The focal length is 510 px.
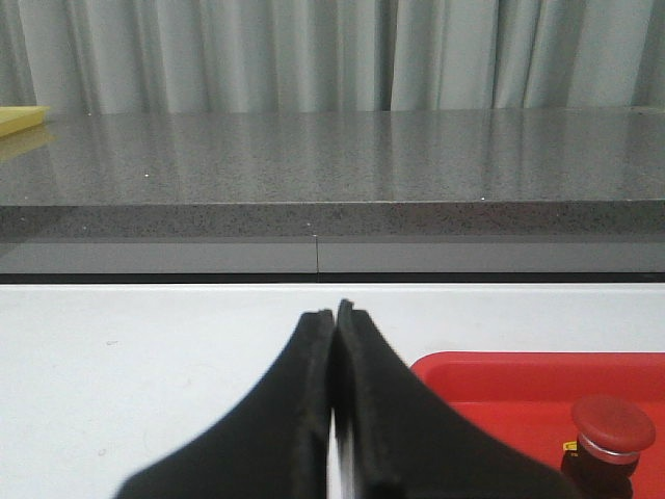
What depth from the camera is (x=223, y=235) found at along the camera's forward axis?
0.562 metres

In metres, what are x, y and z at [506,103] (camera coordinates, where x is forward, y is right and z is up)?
(1.083, 0.366, 0.260)

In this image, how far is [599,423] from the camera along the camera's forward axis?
261mm

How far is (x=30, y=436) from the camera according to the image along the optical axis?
374mm

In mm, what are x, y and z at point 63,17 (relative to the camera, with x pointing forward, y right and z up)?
(1097, -576, 447)

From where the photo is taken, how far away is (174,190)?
23.57 inches

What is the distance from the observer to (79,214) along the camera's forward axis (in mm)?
562

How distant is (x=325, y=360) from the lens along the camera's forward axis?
95 millimetres

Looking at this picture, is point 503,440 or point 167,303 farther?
point 167,303

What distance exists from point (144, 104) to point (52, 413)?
2.950ft

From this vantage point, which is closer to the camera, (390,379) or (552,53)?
(390,379)

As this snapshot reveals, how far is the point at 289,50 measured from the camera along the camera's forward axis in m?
1.079

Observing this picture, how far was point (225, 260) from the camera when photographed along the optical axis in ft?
1.913

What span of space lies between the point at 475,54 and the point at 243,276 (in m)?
0.727

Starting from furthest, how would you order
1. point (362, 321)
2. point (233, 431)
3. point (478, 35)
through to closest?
point (478, 35) → point (362, 321) → point (233, 431)

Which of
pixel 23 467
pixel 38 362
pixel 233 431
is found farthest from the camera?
pixel 38 362

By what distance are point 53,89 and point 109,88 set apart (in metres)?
0.127

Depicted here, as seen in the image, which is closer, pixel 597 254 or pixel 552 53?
pixel 597 254

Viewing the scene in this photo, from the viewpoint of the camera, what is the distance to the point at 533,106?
1081 mm

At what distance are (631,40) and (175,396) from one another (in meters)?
1.092

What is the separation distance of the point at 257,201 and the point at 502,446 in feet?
1.646

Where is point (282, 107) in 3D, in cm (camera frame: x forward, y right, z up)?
(113.5, -11.4, 26.4)

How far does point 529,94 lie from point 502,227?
65.1cm
